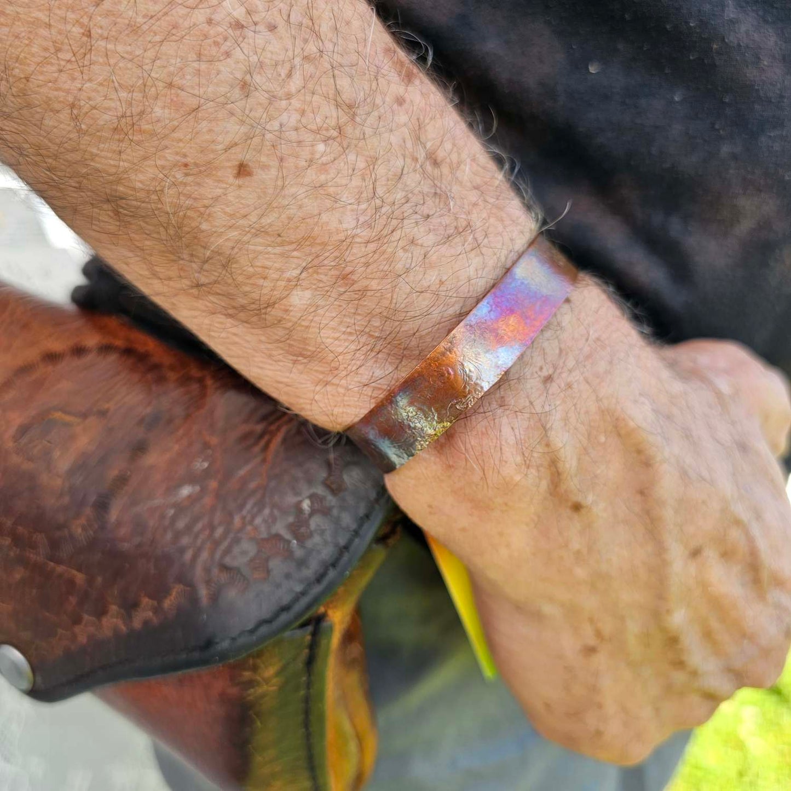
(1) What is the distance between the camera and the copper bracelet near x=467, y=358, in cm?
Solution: 24.1
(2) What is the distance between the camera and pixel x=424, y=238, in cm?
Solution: 24.1
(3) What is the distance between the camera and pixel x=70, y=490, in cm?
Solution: 25.9
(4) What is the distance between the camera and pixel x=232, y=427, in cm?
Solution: 26.3
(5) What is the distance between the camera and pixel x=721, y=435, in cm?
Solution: 27.9
